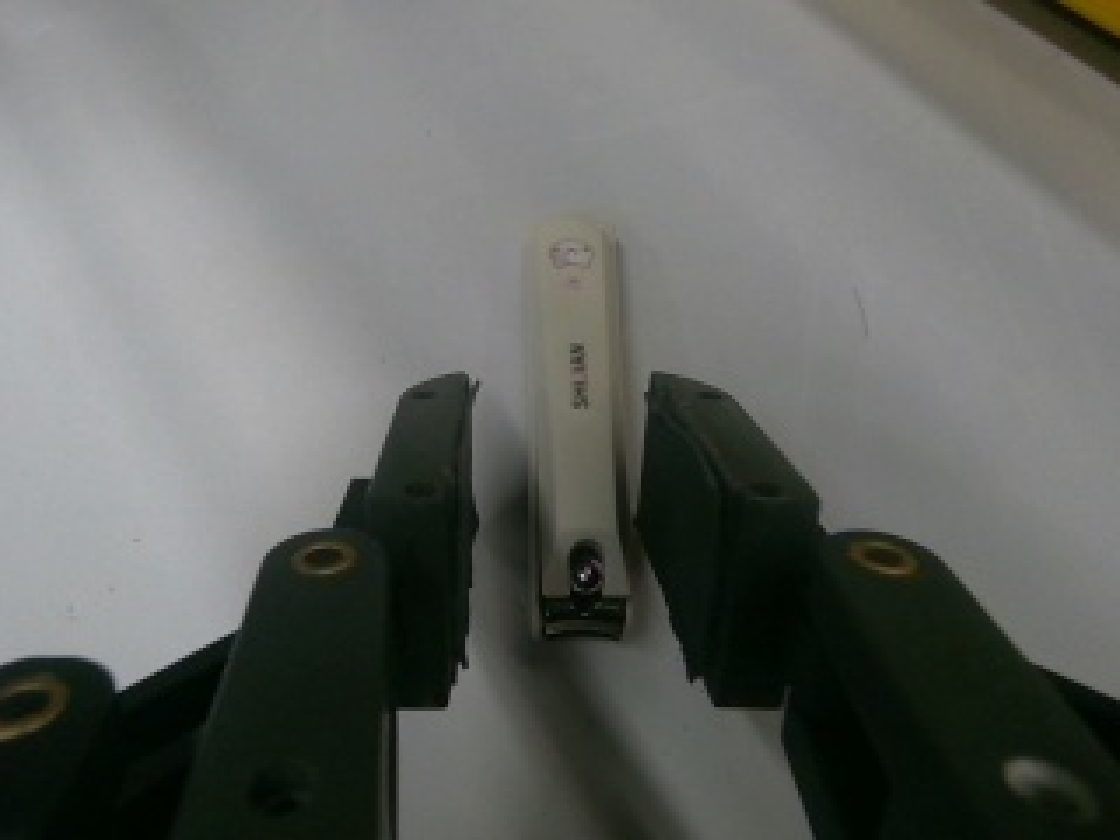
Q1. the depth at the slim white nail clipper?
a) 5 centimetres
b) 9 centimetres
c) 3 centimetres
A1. b)

